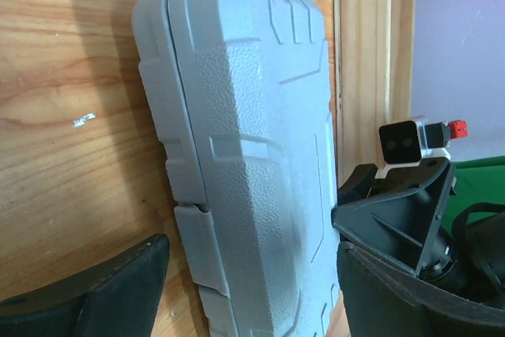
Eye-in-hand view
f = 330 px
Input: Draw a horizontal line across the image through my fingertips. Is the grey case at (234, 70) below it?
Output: No.
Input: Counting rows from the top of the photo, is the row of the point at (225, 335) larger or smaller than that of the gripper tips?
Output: Larger.
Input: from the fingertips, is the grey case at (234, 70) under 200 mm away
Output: Yes.
